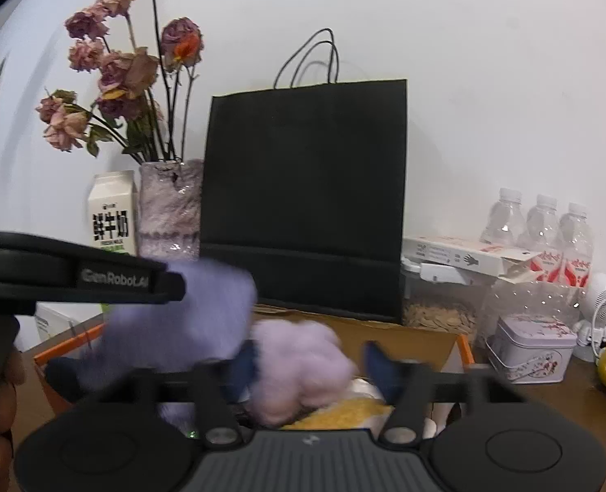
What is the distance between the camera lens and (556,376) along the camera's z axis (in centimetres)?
24.7

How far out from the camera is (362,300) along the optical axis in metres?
0.326

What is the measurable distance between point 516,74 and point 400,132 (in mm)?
267

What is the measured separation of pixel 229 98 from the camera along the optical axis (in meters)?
0.350

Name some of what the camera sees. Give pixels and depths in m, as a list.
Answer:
- tin (531, 347): 0.253 m
- bottles (540, 233): 0.329 m

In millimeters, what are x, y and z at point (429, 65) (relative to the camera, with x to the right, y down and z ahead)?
(179, -269, 360)

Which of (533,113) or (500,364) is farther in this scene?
(533,113)

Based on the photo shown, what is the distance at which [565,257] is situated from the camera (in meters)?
0.305

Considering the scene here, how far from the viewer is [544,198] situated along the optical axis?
32.0 centimetres

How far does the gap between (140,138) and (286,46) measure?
26.7cm

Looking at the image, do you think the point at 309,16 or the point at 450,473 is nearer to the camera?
the point at 450,473

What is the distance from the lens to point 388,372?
0.087 m

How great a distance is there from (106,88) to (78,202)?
18.84 inches

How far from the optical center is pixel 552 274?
0.307 metres

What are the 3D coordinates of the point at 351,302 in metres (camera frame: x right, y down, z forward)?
(0.054, 0.062, 0.330)

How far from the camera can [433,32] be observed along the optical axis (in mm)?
345

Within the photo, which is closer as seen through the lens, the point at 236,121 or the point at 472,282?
the point at 472,282

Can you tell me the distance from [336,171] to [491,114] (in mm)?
260
